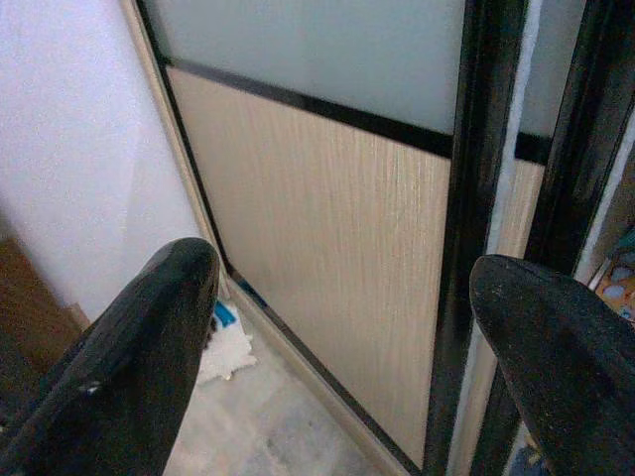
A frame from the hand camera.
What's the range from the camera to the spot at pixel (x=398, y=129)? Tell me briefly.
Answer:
Roughly 0.369 metres.
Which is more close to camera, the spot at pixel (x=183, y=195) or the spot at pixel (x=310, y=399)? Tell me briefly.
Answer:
The spot at pixel (x=310, y=399), it seems.
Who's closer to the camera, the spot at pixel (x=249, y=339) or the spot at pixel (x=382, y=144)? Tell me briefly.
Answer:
The spot at pixel (x=382, y=144) is nearer.
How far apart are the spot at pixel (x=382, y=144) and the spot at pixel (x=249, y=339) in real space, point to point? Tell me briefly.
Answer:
About 0.802 metres, straight-line.
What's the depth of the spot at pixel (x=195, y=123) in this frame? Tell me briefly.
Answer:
That's 0.839 metres.
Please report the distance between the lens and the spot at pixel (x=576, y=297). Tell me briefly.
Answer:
The spot at pixel (x=576, y=297) sits about 0.072 metres away.
